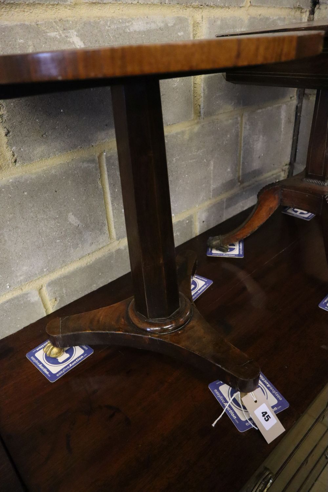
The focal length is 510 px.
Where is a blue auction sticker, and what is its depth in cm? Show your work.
Location: (235, 403)
Opposite edges: (218, 401), (286, 401)
Size in pixels = 286 − 218 = 68 px
Physical size ≈ 10.8 cm
Depth = focal length × physical size / size in pixels = 510 × 10.8 / 68 = 81.0 cm
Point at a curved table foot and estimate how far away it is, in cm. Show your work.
Location: (170, 344)
Opposite edges: (52, 320), (257, 364)
Size in pixels = √((257 − 52)² + (364 − 320)²) = 210 px
Physical size ≈ 35.4 cm
Depth = focal length × physical size / size in pixels = 510 × 35.4 / 210 = 86.0 cm
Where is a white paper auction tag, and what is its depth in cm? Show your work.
Location: (263, 415)
Opposite edges: (250, 393), (276, 437)
Size in pixels = √((276 − 250)² + (437 − 393)²) = 51 px
Physical size ≈ 7.7 cm
Depth = focal length × physical size / size in pixels = 510 × 7.7 / 51 = 77.0 cm
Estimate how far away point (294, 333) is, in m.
0.934
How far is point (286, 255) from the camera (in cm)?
118.1
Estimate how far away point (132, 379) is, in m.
0.873
